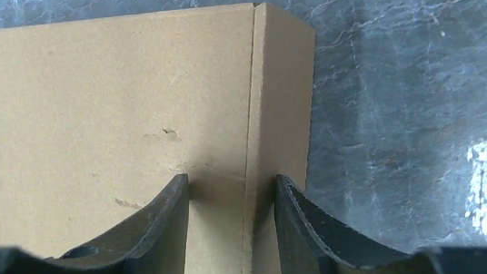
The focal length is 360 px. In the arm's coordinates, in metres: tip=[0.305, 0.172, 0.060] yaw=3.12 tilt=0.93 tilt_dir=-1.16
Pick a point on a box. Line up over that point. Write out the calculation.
Box: pixel (77, 117)
Going straight down, the gripper lands at: (233, 183)
Error right in the picture: about -0.080 m
Error up in the picture: about 0.029 m
Picture right, in the arm's axes = (cos(yaw), sin(yaw)) = (cos(3.12), sin(3.12)) = (-1.000, 0.022)
Picture up, in the arm's axes = (-sin(yaw), cos(yaw)) = (-0.022, -1.000)
Move = error right * picture right + error up * picture up = -0.080 * (-1.000, 0.022) + 0.029 * (-0.022, -1.000) = (0.079, -0.031) m
New position = tip + move = (0.305, 0.172) + (0.079, -0.031) = (0.384, 0.141) m
Distance to move = sqrt(0.079^2 + (-0.031)^2) = 0.085 m
Already lined up (within 0.02 m)? 0.085 >= 0.02, so no
